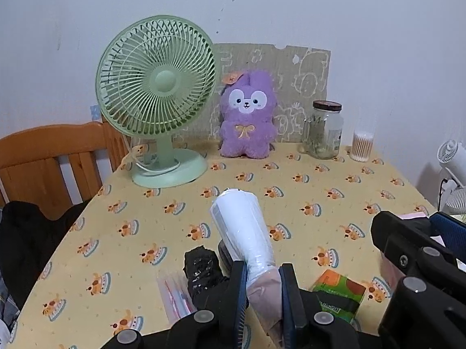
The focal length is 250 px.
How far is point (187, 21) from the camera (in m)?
0.315
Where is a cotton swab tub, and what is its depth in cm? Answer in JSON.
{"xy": [362, 146], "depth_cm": 60.4}
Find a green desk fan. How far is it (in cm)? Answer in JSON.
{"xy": [158, 99], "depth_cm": 35.0}
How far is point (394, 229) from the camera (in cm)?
10.6
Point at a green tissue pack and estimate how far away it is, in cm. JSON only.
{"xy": [338, 295], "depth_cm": 24.7}
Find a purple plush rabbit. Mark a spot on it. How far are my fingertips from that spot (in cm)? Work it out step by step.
Where the fingertips would meet: pixel (259, 270), depth ≈ 13.1 cm
Purple plush rabbit: pixel (247, 120), depth ≈ 56.2 cm
Ahead = object depth − fingertip depth = 56.2 − 13.1 = 43.1 cm
Right of the fingertips ≈ -2.9 cm
Down from the fingertips ≈ -23.3 cm
Straight-line distance = √(ahead² + right² + down²) = √(43.1² + (-2.9)² + (-23.3)²) = 49.1 cm
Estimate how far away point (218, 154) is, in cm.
62.4
